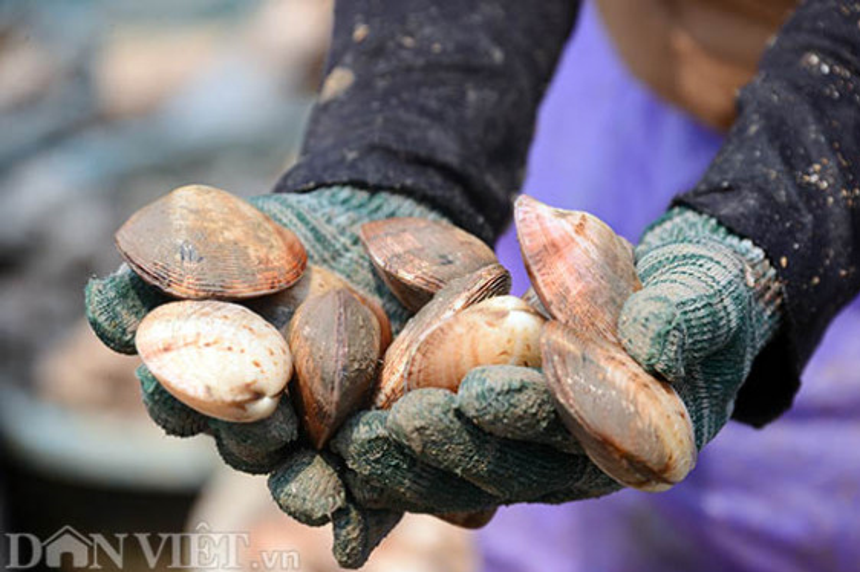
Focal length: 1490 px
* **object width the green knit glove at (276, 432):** 105 millimeters.
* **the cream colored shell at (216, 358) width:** 53 millimeters.
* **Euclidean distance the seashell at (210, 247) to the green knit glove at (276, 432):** 79 millimeters.
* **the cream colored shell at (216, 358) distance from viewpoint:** 505 millimeters.
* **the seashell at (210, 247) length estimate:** 70 millimeters.
